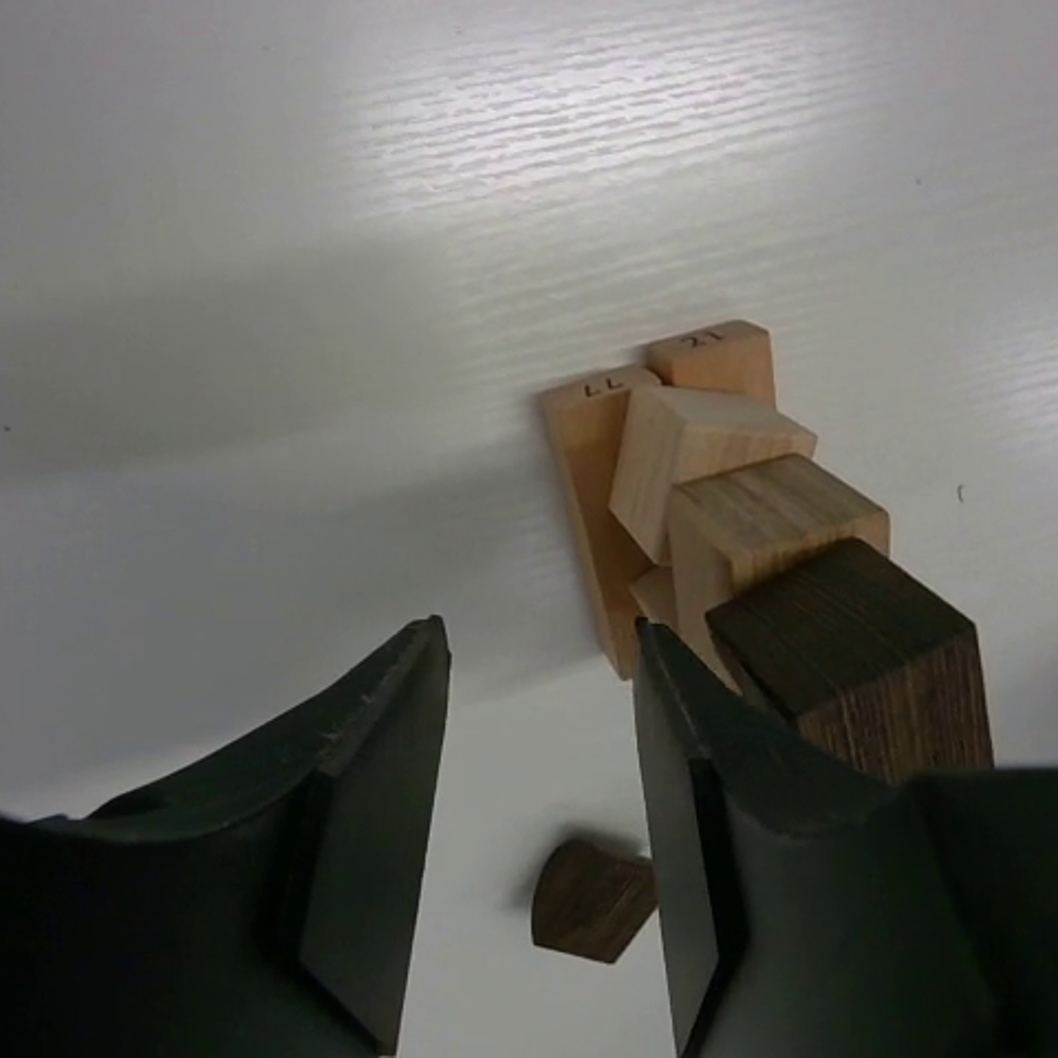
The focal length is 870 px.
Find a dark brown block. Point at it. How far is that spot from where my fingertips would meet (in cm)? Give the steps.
Where the fingertips would meet: pixel (535, 637), depth ≈ 14.9 cm
Dark brown block: pixel (854, 662), depth ≈ 12.0 cm
Ahead = object depth - fingertip depth = 12.0 - 14.9 = -2.9 cm
Right of the fingertips ≈ 4.6 cm
Down from the fingertips ≈ 0.0 cm
Distance = sqrt(ahead^2 + right^2 + down^2) = sqrt((-2.9)^2 + 4.6^2 + 0.0^2) = 5.4 cm
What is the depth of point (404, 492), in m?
0.20
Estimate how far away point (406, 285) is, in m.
0.18
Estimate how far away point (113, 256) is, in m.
0.16
